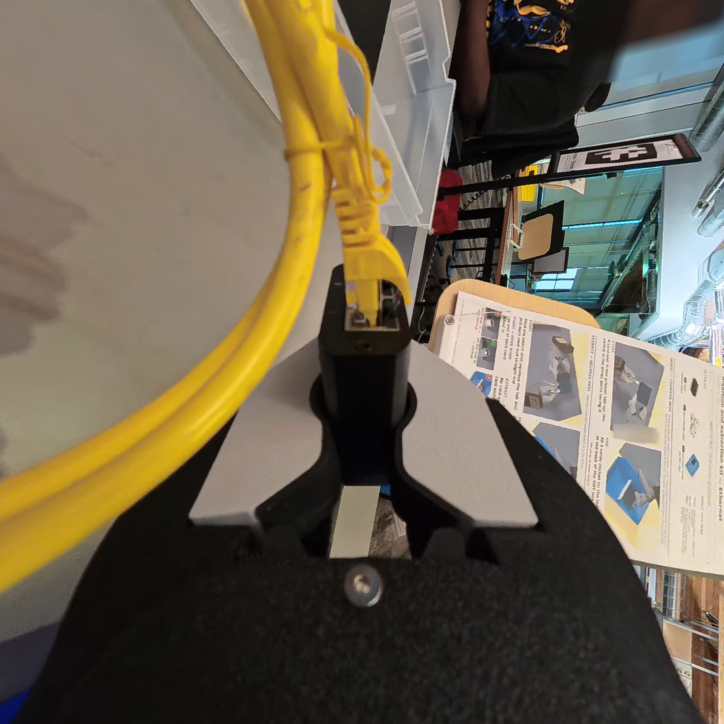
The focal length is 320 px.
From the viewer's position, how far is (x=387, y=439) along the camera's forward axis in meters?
0.085

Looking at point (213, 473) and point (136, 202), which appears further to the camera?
point (136, 202)

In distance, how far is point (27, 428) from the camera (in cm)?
16.5

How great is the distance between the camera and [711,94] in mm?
4261

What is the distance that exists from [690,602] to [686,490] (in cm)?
593.3

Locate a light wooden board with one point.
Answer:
[447,306]

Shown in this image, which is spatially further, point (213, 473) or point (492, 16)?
point (492, 16)

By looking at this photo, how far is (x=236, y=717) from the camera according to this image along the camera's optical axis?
37 millimetres

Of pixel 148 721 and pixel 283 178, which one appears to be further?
pixel 283 178

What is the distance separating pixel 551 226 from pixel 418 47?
255.6 cm

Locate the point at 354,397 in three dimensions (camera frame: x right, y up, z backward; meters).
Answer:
(-0.002, -0.008, -0.076)

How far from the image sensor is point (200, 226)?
9.34 inches

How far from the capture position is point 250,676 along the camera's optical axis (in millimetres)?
40

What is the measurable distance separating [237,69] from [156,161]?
0.115 m

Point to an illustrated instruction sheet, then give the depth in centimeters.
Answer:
(600, 438), 40.0 centimeters

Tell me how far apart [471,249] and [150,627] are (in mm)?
4174

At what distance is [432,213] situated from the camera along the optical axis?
1.280 feet

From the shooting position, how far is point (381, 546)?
2558 millimetres

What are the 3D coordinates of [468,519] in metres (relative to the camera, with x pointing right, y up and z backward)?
(0.021, -0.031, -0.061)
